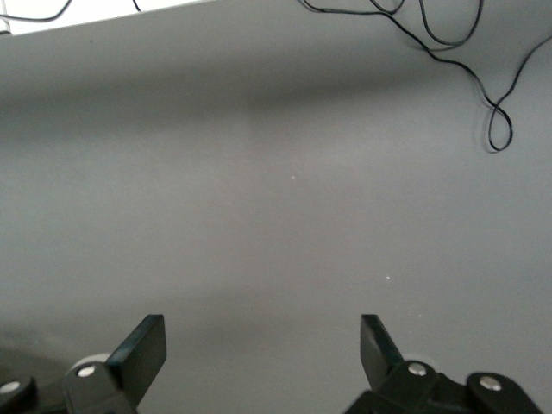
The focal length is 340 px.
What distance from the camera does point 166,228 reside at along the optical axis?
585 mm

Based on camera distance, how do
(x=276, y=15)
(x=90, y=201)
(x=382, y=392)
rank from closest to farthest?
(x=382, y=392) → (x=276, y=15) → (x=90, y=201)

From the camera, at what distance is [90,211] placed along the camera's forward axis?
59.1 centimetres

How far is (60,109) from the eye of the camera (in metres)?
0.58

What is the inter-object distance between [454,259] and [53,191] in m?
0.71

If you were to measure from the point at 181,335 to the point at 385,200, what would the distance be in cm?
43.2

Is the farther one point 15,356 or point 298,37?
point 15,356

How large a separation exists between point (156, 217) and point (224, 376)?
311 millimetres

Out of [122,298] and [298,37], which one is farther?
[122,298]

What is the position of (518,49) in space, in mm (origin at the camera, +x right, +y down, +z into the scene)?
(390, -258, 537)

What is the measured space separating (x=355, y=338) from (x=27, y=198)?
25.09 inches

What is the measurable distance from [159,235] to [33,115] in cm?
30.8

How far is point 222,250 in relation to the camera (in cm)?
58.3

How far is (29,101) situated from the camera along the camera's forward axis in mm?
581

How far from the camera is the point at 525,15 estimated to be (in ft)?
1.75

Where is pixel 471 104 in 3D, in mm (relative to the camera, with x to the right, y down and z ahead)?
(318, -171, 545)

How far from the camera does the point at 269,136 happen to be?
0.56 meters

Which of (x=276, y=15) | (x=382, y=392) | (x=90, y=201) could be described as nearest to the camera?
(x=382, y=392)

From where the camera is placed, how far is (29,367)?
24.35 inches

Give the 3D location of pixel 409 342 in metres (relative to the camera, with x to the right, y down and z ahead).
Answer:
(0.229, 0.235, 0.579)

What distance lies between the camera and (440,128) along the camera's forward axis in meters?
0.55

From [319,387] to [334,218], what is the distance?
1.001ft
